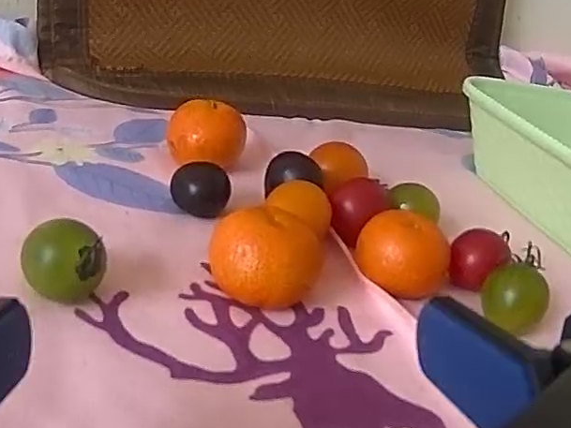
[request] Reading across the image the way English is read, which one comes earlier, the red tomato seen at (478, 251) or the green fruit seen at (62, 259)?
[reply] the green fruit
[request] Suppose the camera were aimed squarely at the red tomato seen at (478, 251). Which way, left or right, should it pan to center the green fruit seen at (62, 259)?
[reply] left
